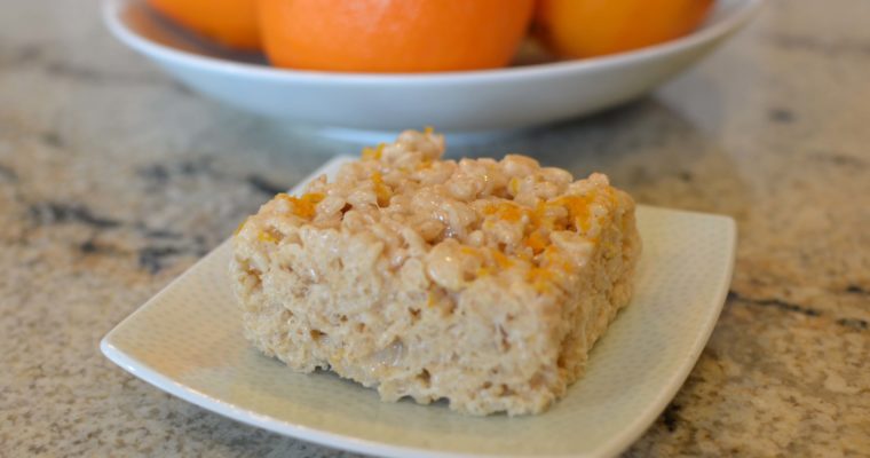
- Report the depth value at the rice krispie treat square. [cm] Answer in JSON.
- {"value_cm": 26.3}
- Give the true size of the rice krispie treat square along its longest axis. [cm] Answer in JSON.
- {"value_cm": 7.8}
